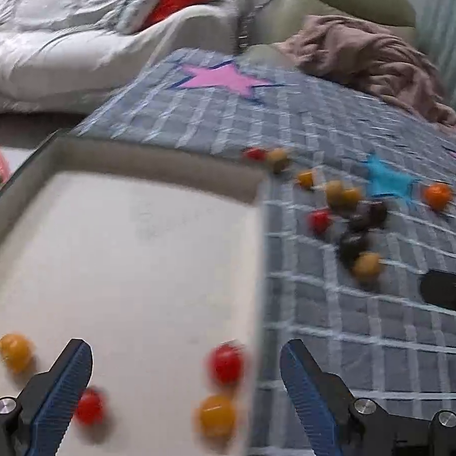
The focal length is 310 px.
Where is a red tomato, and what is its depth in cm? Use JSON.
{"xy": [225, 363], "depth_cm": 16.5}
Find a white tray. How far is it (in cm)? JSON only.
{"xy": [89, 248], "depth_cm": 22.5}
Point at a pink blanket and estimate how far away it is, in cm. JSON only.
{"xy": [356, 53], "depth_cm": 73.7}
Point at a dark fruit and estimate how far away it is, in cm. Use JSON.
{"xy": [353, 243], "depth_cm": 23.2}
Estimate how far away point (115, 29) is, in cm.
97.0
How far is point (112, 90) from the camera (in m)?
1.012
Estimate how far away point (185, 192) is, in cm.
27.3
